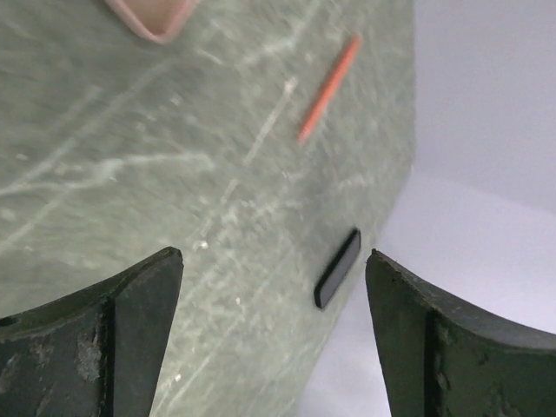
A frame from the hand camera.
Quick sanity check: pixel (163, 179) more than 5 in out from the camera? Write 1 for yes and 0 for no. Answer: 1
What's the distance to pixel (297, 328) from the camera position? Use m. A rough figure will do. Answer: 0.61 m
